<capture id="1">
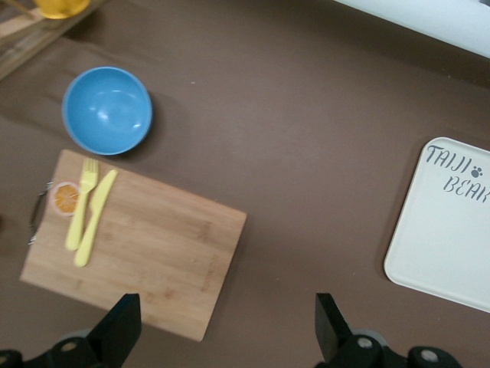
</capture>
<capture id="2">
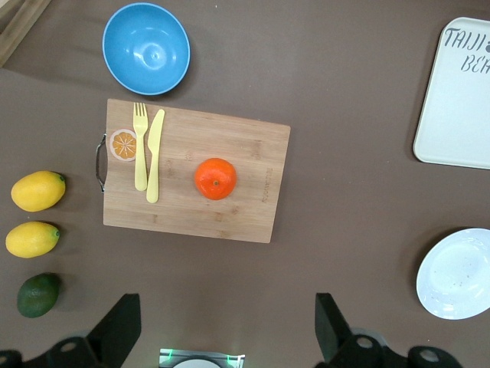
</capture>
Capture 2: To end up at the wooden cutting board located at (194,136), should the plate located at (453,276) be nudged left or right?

left

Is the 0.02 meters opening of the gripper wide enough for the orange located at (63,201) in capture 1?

no

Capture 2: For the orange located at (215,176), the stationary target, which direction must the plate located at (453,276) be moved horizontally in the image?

left

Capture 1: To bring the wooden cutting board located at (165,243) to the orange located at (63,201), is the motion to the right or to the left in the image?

left

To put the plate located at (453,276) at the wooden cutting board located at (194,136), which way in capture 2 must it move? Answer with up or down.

up

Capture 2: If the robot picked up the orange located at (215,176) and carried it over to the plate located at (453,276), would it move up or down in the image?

down

